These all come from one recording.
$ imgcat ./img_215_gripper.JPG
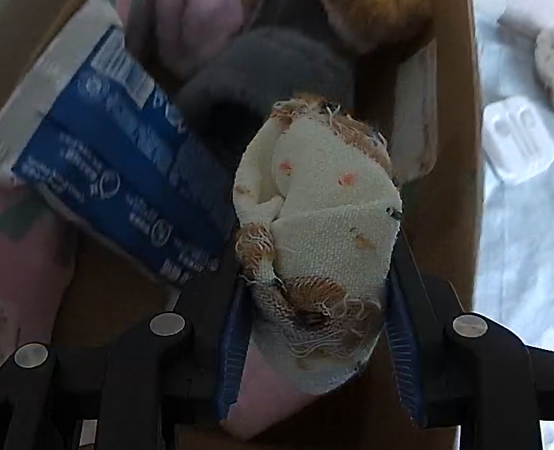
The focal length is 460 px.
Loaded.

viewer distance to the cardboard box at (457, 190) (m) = 0.180
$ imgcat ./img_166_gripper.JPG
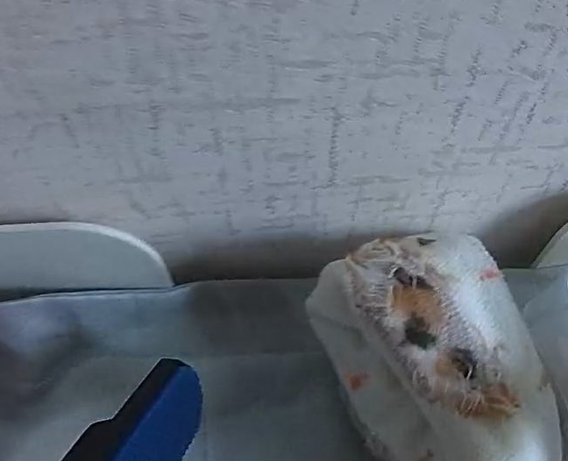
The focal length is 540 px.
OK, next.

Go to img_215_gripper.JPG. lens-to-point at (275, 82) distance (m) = 0.215
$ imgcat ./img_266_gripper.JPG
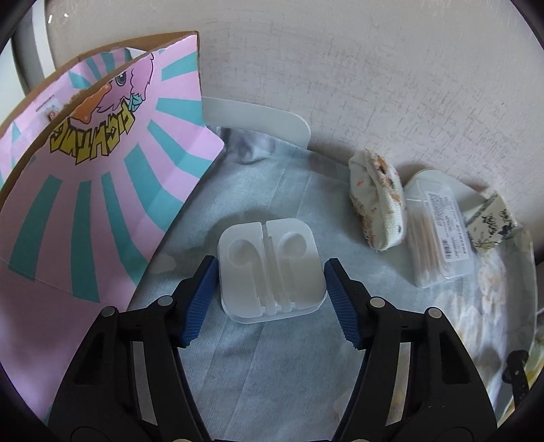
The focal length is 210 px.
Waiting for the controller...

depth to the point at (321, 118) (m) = 0.195
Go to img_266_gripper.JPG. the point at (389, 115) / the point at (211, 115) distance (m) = 0.200
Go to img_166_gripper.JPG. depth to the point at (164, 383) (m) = 0.106
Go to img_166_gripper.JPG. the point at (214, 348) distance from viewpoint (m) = 0.182
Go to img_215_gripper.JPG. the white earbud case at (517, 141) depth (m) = 0.331
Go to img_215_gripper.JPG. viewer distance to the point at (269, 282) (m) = 0.102
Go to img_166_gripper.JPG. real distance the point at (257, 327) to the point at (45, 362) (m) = 0.079
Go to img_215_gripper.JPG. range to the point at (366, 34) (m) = 0.224
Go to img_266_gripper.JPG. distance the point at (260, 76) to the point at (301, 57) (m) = 0.047
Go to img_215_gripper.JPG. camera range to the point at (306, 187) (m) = 0.104
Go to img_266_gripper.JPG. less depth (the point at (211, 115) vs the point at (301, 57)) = point at (301, 57)
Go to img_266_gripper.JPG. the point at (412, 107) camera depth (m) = 0.146
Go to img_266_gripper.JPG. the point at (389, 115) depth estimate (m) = 0.164
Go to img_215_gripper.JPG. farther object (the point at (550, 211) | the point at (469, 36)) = point at (550, 211)
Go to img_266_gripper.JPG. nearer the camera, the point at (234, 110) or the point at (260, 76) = point at (260, 76)
